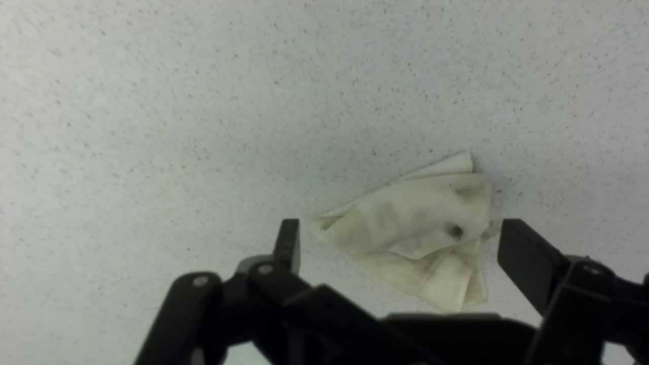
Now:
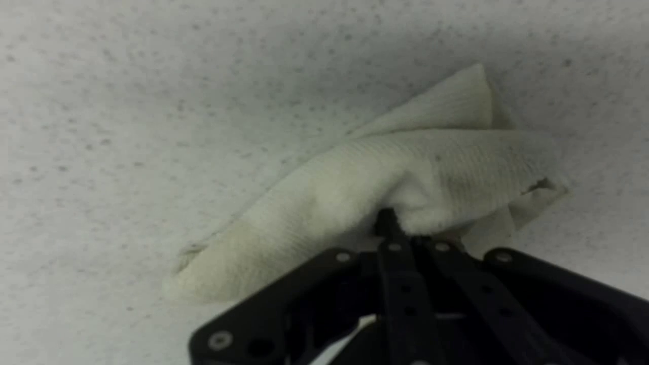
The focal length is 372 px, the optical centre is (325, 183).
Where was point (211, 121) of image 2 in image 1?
[255, 153]
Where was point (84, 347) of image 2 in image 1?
[156, 271]
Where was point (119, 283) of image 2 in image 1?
[188, 232]
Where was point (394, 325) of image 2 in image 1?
on the gripper
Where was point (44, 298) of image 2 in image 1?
[147, 234]
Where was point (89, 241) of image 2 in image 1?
[181, 205]
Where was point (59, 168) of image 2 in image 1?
[179, 165]
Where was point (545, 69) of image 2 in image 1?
[420, 149]
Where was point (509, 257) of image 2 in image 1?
on the gripper
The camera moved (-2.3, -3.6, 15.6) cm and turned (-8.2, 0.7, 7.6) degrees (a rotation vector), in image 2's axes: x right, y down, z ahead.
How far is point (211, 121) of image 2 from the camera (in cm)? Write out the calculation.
Same point in image 1: (255, 153)
Lens distortion: small
With the camera's turn undone = (255, 153) rotated by (8.2, -0.7, -7.6) degrees = (242, 109)
Shift in x = 242 − 211 = 31 px
Pixels from centre = 242 − 325 = -83 px
Depth = (focal length × move right − pixels from centre × move ahead) ÷ shift = (372 × (-2.3) − (-83) × 15.6) ÷ 31 = (-855.6 − (-1294.8)) ÷ 31 = 439.2 ÷ 31 = 14.2 cm
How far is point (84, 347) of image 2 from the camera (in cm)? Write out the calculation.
Same point in image 1: (156, 271)
Lens distortion: small
With the camera's turn undone = (156, 271) rotated by (8.2, -0.7, -7.6) degrees = (165, 238)
Shift in y = 238 − 347 = -109 px
Pixels from centre = 238 − 183 = 55 px
Depth = (focal length × move down − pixels from centre × move ahead) ÷ shift = (372 × (-3.6) − 55 × 15.6) ÷ (-109) = (-1339.2 − 858) ÷ (-109) = -2197.2 ÷ (-109) = 20.2 cm
